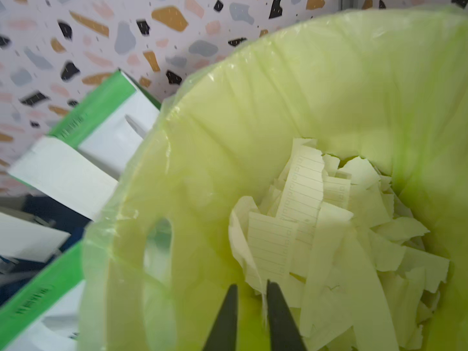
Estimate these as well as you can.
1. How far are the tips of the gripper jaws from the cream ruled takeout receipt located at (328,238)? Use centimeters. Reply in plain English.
From the end effector fingertips to the cream ruled takeout receipt located at (328,238) it is 17.1 cm.
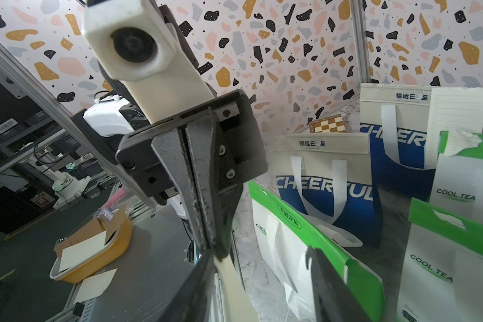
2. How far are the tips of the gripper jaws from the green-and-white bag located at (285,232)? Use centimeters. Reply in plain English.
From the end effector fingertips to the green-and-white bag located at (285,232) it is 24.7 cm.
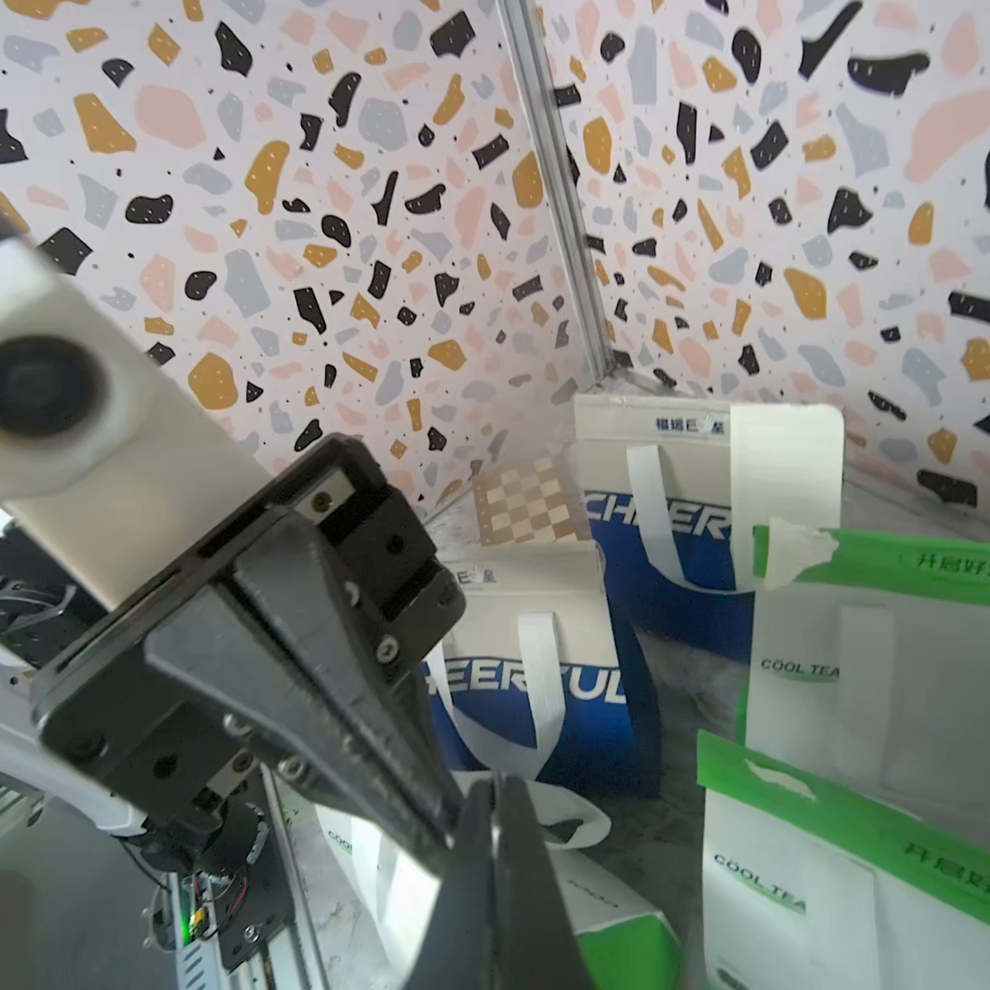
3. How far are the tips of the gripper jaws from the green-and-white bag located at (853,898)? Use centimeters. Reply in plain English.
From the end effector fingertips to the green-and-white bag located at (853,898) it is 21.9 cm.
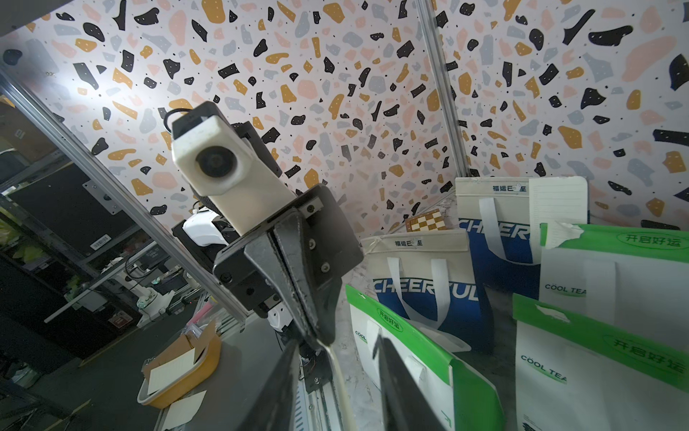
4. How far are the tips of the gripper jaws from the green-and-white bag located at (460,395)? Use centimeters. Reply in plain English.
From the end effector fingertips to the green-and-white bag located at (460,395) it is 26.5 cm.
